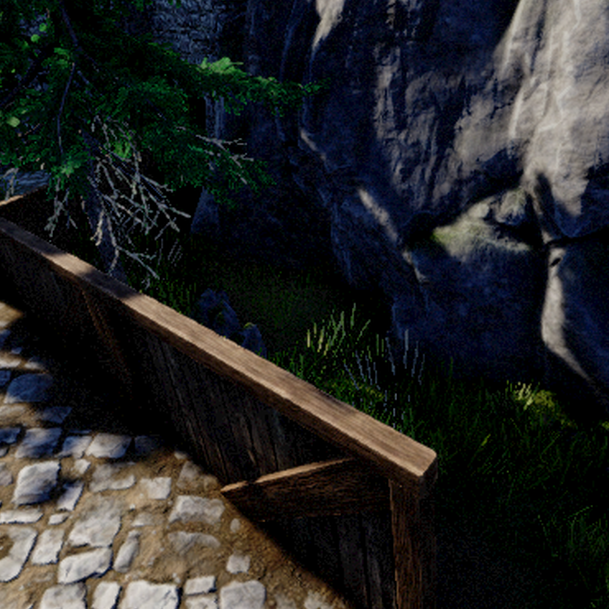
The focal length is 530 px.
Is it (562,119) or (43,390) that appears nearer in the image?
(43,390)

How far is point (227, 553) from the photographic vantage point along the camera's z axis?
414cm

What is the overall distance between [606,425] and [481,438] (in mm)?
1503

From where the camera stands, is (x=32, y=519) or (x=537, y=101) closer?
(x=32, y=519)

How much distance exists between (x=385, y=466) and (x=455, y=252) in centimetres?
471

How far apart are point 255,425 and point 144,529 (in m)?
1.33

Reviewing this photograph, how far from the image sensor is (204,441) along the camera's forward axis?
446cm

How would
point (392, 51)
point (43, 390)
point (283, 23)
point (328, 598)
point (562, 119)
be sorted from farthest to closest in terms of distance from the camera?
point (283, 23) > point (392, 51) > point (562, 119) > point (43, 390) > point (328, 598)

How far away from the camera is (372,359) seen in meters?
7.79

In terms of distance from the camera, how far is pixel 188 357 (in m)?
3.86

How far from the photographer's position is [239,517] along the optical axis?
4.40 meters

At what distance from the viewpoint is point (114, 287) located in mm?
4137

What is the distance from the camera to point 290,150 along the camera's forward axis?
8886 mm

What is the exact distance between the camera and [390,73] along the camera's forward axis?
684 cm

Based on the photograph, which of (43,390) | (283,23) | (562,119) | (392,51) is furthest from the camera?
(283,23)

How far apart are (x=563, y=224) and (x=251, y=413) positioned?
4576 millimetres

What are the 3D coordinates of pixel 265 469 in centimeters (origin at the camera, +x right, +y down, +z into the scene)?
(-27, 110, 389)

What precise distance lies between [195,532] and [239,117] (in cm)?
813

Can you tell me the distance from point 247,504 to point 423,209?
440 centimetres

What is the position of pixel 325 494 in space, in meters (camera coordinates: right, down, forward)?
(0.12, 1.07, 3.28)

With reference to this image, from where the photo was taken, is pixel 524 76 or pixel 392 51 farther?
pixel 392 51

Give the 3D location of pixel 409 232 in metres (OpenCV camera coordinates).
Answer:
(1.44, -1.02, 7.17)

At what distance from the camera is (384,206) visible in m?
7.26
